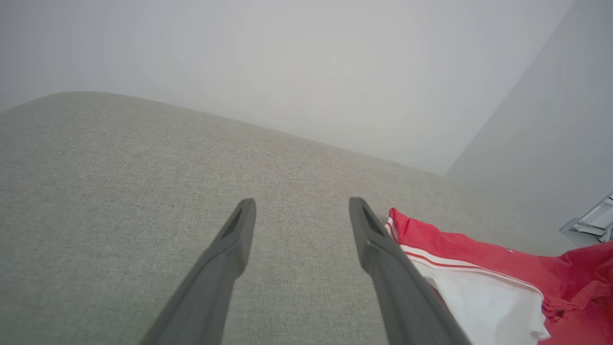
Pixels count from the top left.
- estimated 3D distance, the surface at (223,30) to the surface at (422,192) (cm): 51
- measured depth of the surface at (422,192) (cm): 39
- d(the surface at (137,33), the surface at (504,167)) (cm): 115
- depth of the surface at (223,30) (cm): 50
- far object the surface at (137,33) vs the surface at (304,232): surface at (137,33)
